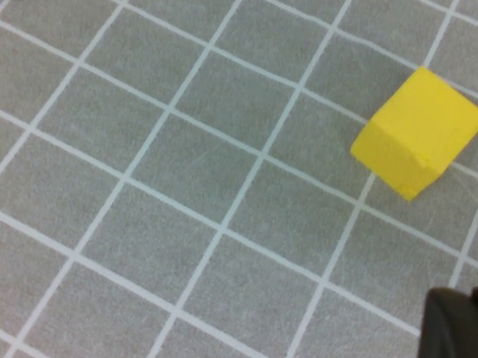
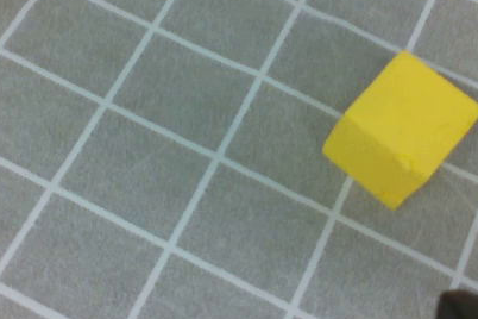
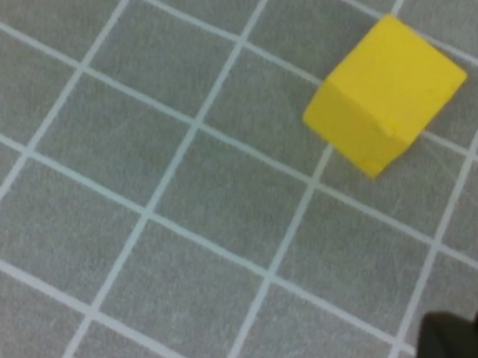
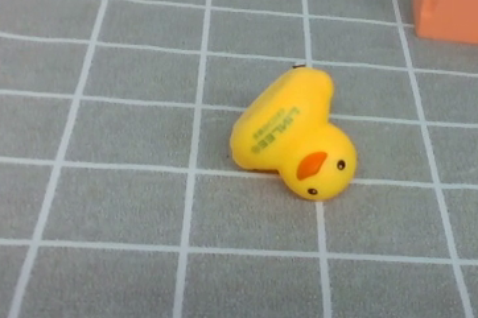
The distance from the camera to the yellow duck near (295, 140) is 11.7 in.
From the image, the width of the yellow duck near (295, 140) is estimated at 1.8 in.
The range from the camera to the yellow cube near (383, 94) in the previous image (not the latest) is 9.2 in.
